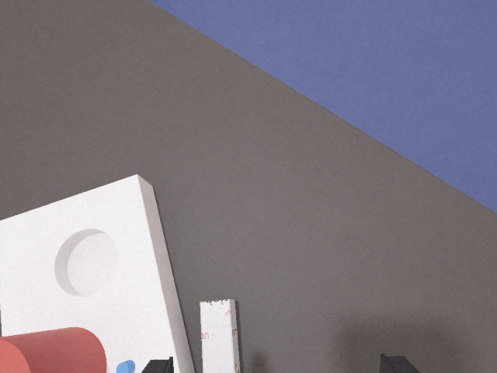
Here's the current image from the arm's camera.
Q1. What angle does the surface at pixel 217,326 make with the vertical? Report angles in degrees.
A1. 90°

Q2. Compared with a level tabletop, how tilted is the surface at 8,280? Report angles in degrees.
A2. 0°

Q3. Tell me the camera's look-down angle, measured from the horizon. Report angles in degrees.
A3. 71°

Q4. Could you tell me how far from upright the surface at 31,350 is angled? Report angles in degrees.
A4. 0°

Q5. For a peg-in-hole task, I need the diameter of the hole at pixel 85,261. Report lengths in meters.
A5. 0.04 m

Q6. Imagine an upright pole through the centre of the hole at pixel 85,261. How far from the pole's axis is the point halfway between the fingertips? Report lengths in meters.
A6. 0.14 m

